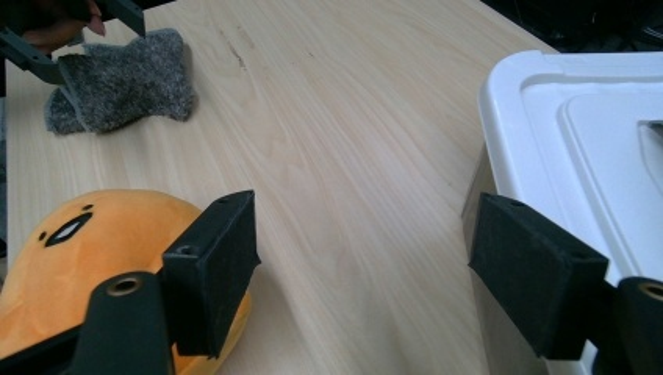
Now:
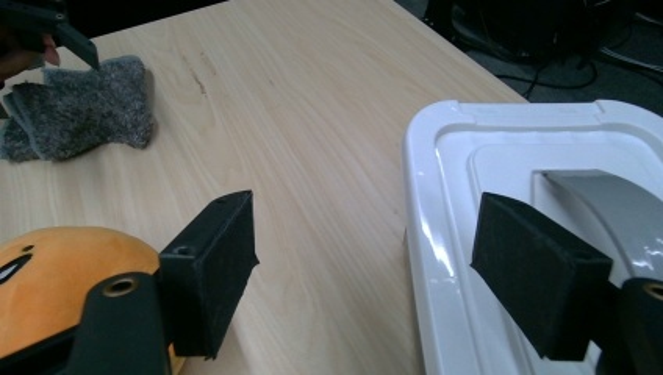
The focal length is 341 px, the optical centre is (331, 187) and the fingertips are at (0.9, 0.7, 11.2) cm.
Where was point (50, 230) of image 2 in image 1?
[106, 192]
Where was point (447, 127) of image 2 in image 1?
[533, 77]
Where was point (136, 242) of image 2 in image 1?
[190, 207]
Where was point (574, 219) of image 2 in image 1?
out of view
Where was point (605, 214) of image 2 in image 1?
out of view
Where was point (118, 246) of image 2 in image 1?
[174, 208]
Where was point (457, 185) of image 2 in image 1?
[549, 139]
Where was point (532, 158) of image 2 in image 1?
[635, 109]
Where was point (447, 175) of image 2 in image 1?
[538, 128]
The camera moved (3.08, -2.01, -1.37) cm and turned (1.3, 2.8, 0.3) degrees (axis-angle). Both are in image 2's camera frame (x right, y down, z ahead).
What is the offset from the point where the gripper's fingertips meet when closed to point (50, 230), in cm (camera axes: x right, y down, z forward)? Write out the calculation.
Same point in image 1: (106, 192)
Lens distortion: small
Without the rotation = (106, 192) rotated by (-1.3, -2.8, -0.3) degrees = (81, 201)
Parallax in x = 81 - 50 = 31 px
Pixels from centre = 81 - 331 = -250 px
Depth = (focal length * move right - pixels from centre * move ahead) / parallax = (341 * 3.08 - (-250) * (-1.37)) / 31 = (1050.28 - 342.5) / 31 = 707.78 / 31 = 22.8 cm
Right of the camera: about -19.0 cm
Down from the camera: about 2.9 cm
From the fingertips = (right, down, depth) - fingertips = (-19.0, 2.9, 22.8) - (0.9, 0.7, 11.2) = (-19.9, 2.2, 11.6) cm
Between the fingers? no
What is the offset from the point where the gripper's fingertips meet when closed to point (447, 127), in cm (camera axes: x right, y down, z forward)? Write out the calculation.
Same point in image 1: (533, 77)
Lens distortion: small
Without the rotation = (533, 77) rotated by (-1.3, -2.8, -0.3) degrees = (509, 87)
Parallax in x = 509 - 447 = 62 px
Pixels from centre = 509 - 331 = 178 px
Depth = (focal length * move right - pixels from centre * move ahead) / parallax = (341 * 3.08 - 178 * (-1.37)) / 62 = (1050.28 - (-243.86)) / 62 = 1294.14 / 62 = 20.9 cm
Right of the camera = (x - centre x) * depth / focal length = (447 - 331) * 20.9 / 341 = 7.1 cm
Down from the camera = (y - centre y) * depth / focal length = (127 - 187) * 20.9 / 341 = -3.7 cm
From the fingertips = (right, down, depth) - fingertips = (7.1, -3.7, 20.9) - (0.9, 0.7, 11.2) = (6.2, -4.4, 9.7) cm
Between the fingers? no
